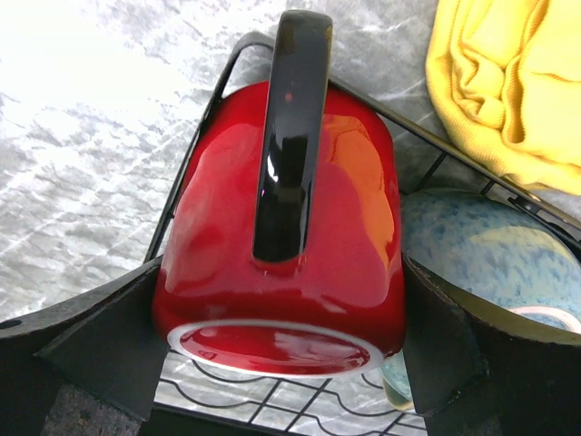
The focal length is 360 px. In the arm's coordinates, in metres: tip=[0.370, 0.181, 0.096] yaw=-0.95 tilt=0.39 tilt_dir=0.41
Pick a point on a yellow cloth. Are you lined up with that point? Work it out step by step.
Yellow cloth: at (503, 63)
Where the gripper would land: (284, 260)
Offset right in the image ≈ 0.106 m
Offset up in the image ≈ 0.071 m
Image right, in the arm's axes = (cos(yaw), sin(yaw)) = (cos(-0.95), sin(-0.95)) = (0.582, -0.813)
Image up, in the arm's axes = (-sin(yaw), cos(yaw)) = (0.813, 0.582)
Move = offset right × image right + offset up × image up = 0.106 × (0.582, -0.813) + 0.071 × (0.813, 0.582) = (0.119, -0.045) m
Goal = tip + move = (0.370, 0.181) + (0.119, -0.045) = (0.489, 0.136) m
Distance to move = √(0.119² + (-0.045)²) = 0.127 m
Lined up (within 0.02 m)? 0.127 ≥ 0.02, so no
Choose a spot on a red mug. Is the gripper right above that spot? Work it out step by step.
Red mug: at (281, 281)
Where the gripper would land: (284, 260)
Offset right in the image ≈ -0.003 m
Offset up in the image ≈ 0.030 m, ignoring height (the point only appears below the landing spot because of the viewpoint)
Image right, in the arm's axes = (cos(yaw), sin(yaw)) = (cos(-0.95), sin(-0.95)) = (0.582, -0.813)
Image up, in the arm's axes = (-sin(yaw), cos(yaw)) = (0.813, 0.582)
Move = offset right × image right + offset up × image up = -0.003 × (0.582, -0.813) + 0.030 × (0.813, 0.582) = (0.023, 0.020) m
Goal = tip + move = (0.370, 0.181) + (0.023, 0.020) = (0.393, 0.201) m
Distance to move = √(0.023² + 0.020²) = 0.030 m
Lined up (within 0.02 m)? 0.030 ≥ 0.02, so no
